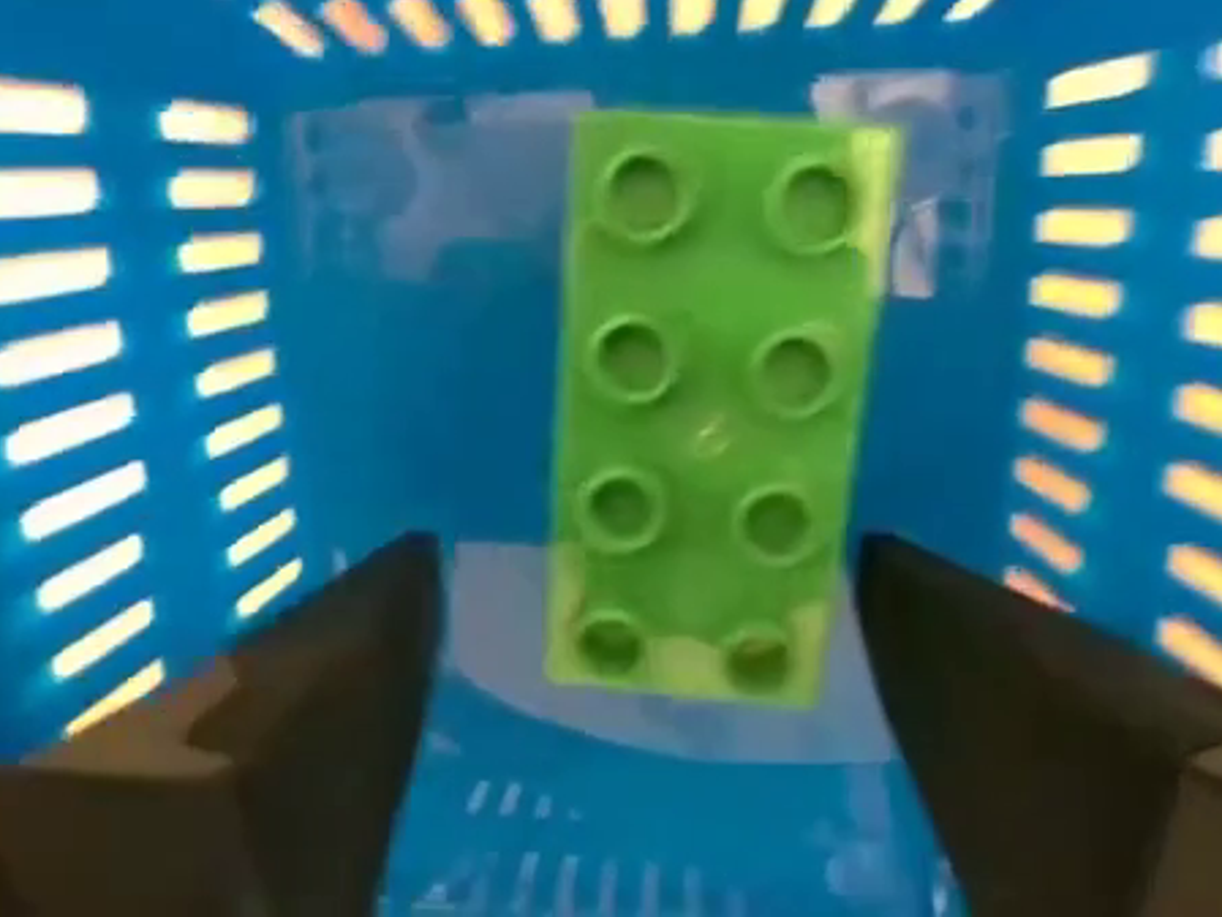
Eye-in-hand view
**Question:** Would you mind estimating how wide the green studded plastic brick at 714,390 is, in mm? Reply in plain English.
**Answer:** The green studded plastic brick at 714,390 has a width of 32 mm.

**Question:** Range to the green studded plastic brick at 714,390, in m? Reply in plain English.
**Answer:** From the viewpoint of this photo, the green studded plastic brick at 714,390 is 0.093 m away.

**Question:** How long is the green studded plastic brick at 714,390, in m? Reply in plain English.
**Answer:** The physical length of the green studded plastic brick at 714,390 comes to roughly 0.062 m.

